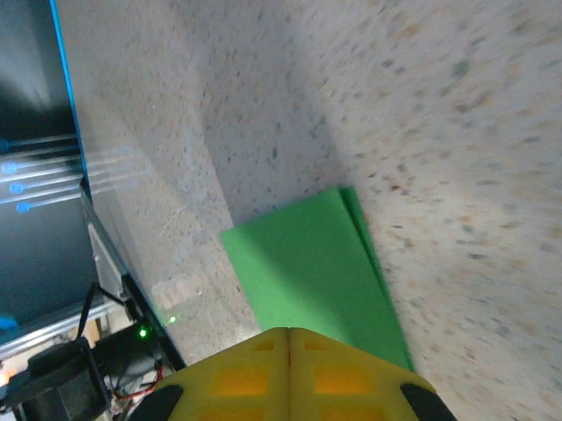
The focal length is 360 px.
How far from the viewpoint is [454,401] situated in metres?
0.119

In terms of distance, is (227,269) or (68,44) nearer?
(227,269)

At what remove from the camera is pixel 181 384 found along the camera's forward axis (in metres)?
0.064

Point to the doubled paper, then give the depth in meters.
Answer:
[311,266], 0.161 meters

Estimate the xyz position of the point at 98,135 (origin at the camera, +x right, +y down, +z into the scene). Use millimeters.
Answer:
(-207, -85, 403)

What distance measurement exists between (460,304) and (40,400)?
1.298 feet

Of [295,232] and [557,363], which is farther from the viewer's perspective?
[295,232]

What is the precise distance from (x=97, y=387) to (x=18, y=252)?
36.4 centimetres

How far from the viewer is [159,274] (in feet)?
1.200

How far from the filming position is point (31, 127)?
51.3 cm

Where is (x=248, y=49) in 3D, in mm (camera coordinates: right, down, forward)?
(-14, -70, 154)

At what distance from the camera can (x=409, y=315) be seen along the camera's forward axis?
0.407 feet

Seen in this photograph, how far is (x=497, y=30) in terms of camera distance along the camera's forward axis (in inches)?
3.20

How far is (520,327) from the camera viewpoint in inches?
3.74

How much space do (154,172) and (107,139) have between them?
127 mm

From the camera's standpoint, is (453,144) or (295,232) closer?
(453,144)

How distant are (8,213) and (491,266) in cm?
67.1

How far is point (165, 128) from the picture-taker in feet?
0.816
